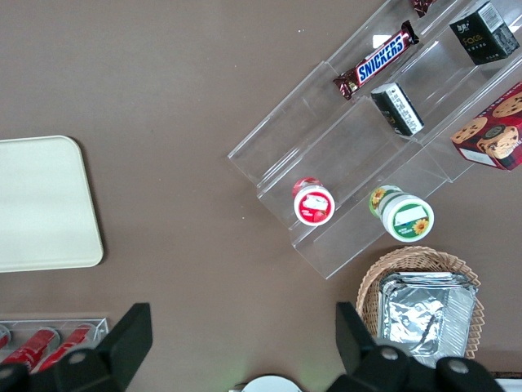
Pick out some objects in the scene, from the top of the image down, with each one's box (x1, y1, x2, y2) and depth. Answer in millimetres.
clear acrylic stepped rack: [228, 0, 522, 278]; 580 mm
chocolate bar: [334, 20, 419, 100]; 472 mm
black small box: [371, 83, 424, 136]; 412 mm
clear plastic bin: [293, 145, 448, 278]; 562 mm
white cup with red label: [292, 177, 335, 226]; 384 mm
white round object: [382, 194, 434, 243]; 349 mm
round wicker basket: [356, 247, 484, 359]; 620 mm

